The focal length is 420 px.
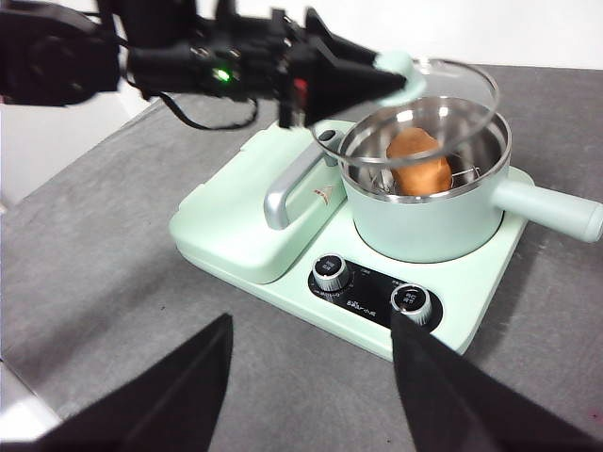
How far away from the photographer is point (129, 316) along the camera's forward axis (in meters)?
0.52

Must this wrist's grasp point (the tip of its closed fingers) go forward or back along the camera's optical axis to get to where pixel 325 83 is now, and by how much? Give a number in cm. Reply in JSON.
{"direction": "forward", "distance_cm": 19.2}

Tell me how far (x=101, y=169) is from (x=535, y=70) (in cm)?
77.3

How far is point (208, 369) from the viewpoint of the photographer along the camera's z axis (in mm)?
99

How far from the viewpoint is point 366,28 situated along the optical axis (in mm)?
813

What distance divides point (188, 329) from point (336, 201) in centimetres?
22.3

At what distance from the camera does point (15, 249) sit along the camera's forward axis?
685mm

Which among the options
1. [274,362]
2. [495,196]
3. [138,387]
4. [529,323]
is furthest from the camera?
[274,362]

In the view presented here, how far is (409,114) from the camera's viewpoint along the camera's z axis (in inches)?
17.16

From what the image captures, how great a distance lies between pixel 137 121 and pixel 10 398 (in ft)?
1.98

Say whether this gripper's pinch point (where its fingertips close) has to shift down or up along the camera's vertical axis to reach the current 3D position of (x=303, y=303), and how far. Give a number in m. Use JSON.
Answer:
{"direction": "down", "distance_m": 0.046}

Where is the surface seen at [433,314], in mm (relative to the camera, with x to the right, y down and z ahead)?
(105, 77, 360)

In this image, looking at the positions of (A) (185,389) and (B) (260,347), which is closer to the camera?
(A) (185,389)

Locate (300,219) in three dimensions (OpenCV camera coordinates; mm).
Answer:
(-9, -5, 442)

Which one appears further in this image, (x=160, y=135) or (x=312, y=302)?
(x=160, y=135)

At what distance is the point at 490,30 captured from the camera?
0.69 meters

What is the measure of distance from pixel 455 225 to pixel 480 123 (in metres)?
0.10

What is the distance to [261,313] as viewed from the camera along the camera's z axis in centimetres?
47.7

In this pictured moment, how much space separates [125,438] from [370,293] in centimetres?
33.7

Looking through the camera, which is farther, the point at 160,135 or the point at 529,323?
the point at 160,135

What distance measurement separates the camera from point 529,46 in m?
0.68

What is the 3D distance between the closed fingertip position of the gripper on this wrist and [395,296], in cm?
25.4

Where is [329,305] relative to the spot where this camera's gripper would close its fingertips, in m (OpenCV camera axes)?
(0.018, 0.046, 0.271)

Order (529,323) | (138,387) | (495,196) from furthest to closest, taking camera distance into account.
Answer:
(529,323), (495,196), (138,387)

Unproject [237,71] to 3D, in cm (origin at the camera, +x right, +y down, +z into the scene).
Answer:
(-5.2, -11.3, 31.4)

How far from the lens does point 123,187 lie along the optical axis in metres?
0.74
